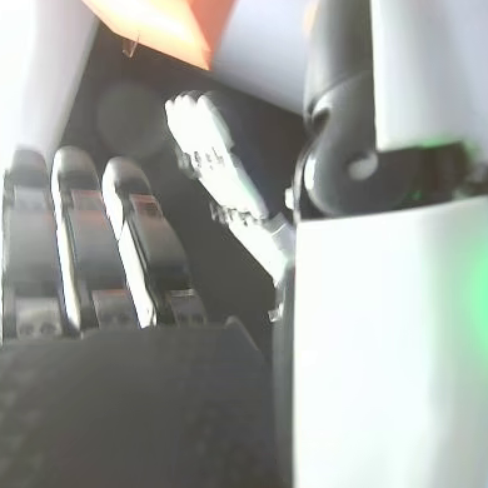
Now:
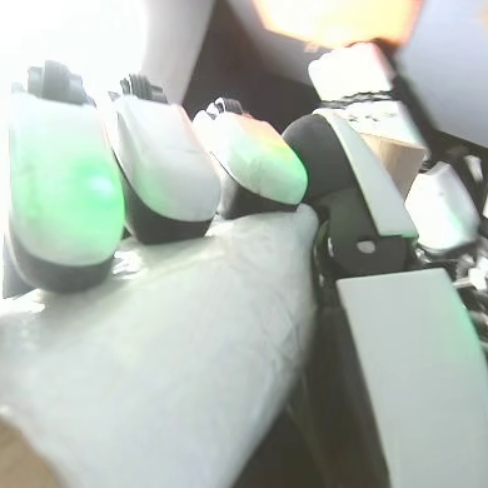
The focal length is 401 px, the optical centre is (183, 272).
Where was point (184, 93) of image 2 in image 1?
[82, 70]
